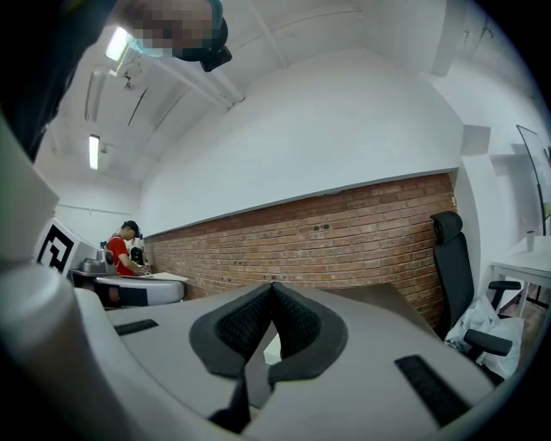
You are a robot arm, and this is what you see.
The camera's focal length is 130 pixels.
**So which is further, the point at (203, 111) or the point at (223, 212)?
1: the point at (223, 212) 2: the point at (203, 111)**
2

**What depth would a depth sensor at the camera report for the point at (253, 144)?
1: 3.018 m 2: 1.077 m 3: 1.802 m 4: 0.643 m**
2

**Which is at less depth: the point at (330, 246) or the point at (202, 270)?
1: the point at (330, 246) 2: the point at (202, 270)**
1

